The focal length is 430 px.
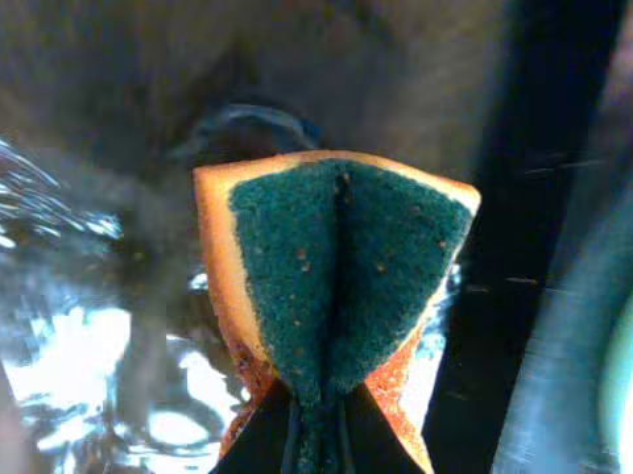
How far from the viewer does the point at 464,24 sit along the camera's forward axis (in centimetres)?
11.9

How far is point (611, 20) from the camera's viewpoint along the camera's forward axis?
0.428 ft

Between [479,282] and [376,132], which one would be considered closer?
[376,132]

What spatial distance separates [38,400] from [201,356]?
0.05 metres

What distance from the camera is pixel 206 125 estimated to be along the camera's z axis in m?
0.11

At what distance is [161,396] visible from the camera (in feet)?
0.42

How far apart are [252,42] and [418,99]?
0.159ft

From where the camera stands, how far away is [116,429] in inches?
4.99

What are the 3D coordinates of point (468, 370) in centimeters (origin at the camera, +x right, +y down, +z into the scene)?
(5.5, 4.8, 15.3)

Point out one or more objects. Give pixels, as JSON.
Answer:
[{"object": "sponge", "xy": [334, 278]}]

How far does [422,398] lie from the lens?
0.15 metres

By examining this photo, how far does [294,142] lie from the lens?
116 millimetres

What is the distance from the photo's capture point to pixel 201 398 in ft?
0.43

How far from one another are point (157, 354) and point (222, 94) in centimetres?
7.5

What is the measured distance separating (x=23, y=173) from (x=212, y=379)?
0.08 metres

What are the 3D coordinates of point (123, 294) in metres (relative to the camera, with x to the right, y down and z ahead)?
(-0.053, 0.016, 0.117)

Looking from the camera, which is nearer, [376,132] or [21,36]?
[21,36]

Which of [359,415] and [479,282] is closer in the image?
[359,415]
